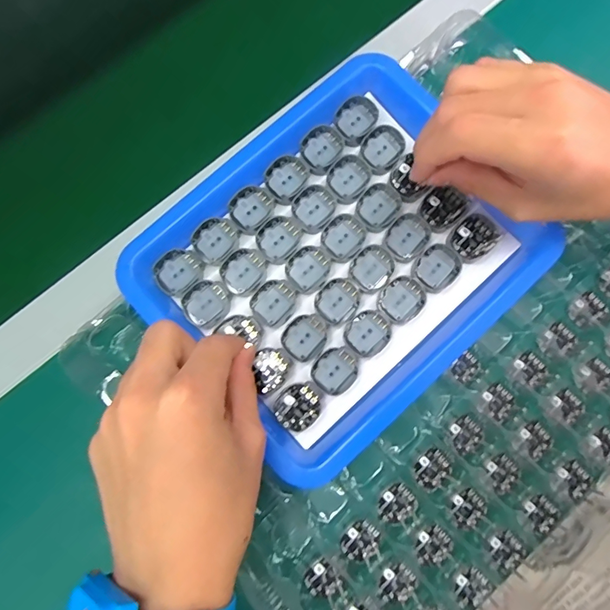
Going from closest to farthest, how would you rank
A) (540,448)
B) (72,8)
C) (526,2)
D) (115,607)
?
(115,607) < (540,448) < (526,2) < (72,8)

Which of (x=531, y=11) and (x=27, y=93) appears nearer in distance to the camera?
(x=531, y=11)

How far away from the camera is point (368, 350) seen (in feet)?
0.81

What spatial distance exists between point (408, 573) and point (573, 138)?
0.819ft

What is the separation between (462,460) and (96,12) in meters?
1.19

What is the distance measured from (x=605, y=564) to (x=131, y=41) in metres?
1.27

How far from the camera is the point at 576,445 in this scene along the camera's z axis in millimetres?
263

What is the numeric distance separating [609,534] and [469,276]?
20.7cm

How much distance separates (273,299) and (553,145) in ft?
0.52

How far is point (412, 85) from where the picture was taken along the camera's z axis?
0.26 m

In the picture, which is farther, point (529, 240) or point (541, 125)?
point (529, 240)

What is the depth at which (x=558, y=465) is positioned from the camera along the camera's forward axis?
26.3cm

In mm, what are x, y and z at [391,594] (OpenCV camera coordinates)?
(52, 174, 250)

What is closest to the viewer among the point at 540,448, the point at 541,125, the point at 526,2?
the point at 541,125

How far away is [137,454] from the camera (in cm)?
16.6

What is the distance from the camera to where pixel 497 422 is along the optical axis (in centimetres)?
26.9

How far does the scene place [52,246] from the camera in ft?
3.67

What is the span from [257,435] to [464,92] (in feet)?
0.62

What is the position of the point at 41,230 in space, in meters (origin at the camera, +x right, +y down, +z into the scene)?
(-0.706, -0.200, 1.119)

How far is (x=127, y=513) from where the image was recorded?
0.16 m

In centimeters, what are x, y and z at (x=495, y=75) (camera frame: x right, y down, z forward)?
(9.0, -10.8, 19.7)

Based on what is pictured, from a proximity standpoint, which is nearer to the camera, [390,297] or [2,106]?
[390,297]

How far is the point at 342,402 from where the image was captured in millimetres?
241
